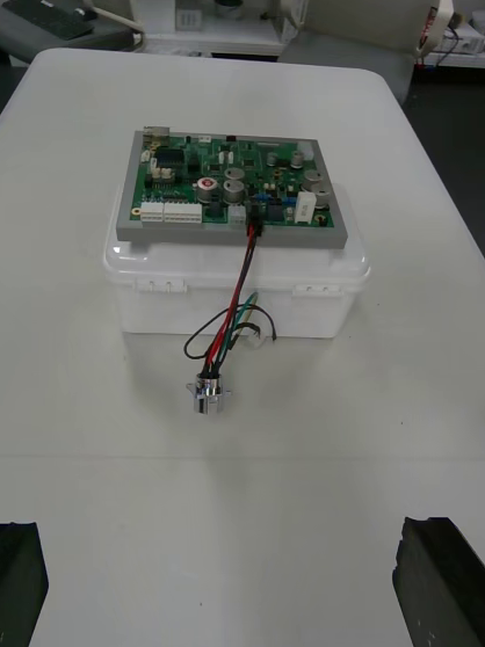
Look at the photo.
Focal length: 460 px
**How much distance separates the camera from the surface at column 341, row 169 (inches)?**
The depth is 29.4 in.

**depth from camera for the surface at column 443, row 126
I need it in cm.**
Estimated at 250.7 cm.

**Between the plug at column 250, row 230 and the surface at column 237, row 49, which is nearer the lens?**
It's the plug at column 250, row 230.

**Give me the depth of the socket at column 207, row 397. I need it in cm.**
37.1 cm or so.

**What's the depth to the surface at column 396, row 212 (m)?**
0.682 m or so.

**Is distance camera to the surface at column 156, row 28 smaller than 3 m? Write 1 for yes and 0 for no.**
1

